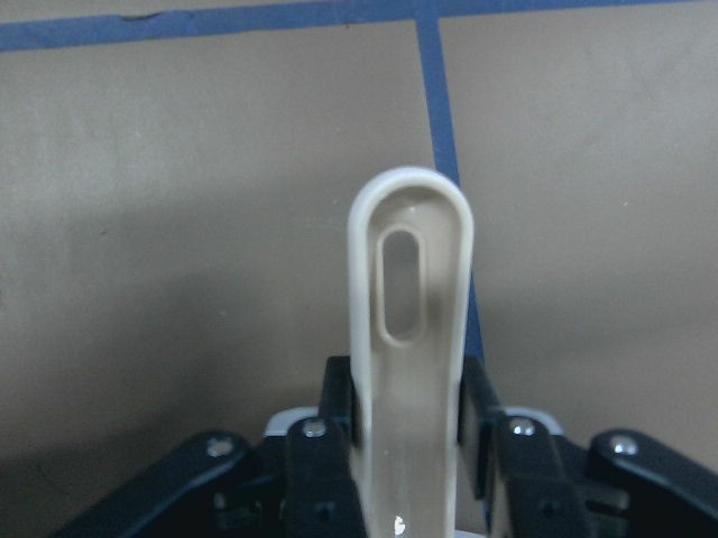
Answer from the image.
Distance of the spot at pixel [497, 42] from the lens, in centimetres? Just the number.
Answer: 21.7
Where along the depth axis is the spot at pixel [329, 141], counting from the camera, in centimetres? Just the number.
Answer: 20.6
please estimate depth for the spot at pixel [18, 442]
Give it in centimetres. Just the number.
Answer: 18.8
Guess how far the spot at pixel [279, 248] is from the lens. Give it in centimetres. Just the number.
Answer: 20.3
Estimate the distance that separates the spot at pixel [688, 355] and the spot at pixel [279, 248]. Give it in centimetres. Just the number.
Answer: 18.8
